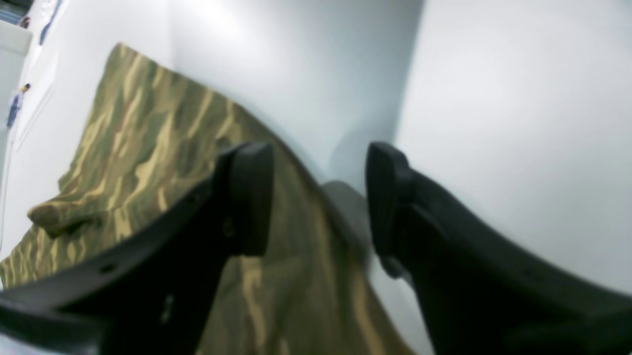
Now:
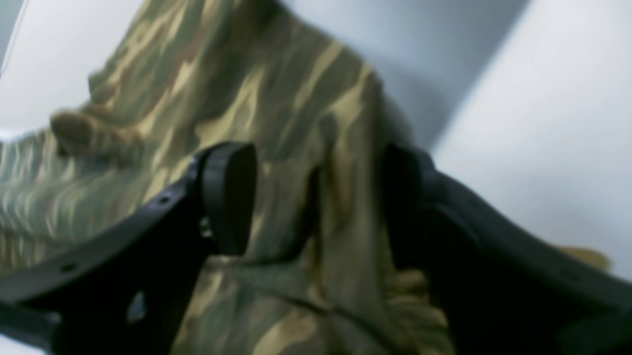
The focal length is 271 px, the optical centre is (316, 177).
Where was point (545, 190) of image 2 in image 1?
out of view
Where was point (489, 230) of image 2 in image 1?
on the gripper
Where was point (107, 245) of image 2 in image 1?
on the gripper
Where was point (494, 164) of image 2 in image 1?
out of view
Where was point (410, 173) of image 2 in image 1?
on the gripper
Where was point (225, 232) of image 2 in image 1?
on the gripper
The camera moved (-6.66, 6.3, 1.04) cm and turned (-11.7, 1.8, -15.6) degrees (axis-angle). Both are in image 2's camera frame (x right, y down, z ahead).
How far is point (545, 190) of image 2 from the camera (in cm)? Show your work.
Match in image 1: out of view, so can't triangulate
Depth by eye ≈ 9.9 cm
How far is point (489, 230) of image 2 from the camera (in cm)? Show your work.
Match in image 1: it moves with the camera, so can't triangulate
Depth by eye ≈ 6.1 cm
